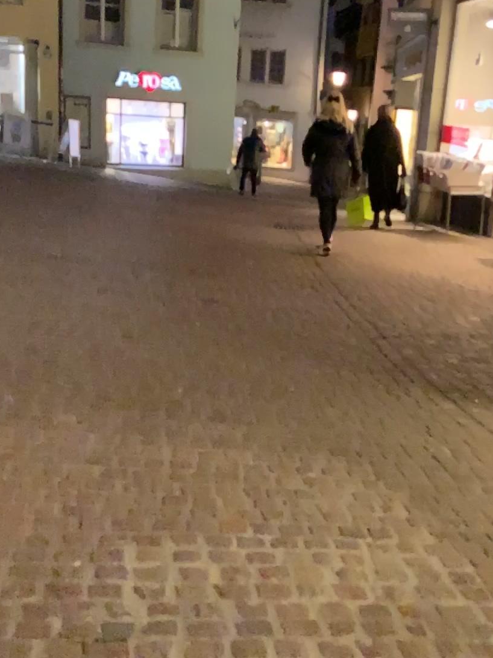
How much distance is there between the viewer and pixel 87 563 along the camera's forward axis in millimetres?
2710

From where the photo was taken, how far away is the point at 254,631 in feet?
7.97

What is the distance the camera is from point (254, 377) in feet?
15.4

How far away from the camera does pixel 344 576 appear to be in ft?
9.08

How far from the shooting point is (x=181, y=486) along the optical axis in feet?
10.9

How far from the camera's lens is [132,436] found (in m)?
3.74

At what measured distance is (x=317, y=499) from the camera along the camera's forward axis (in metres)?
3.33
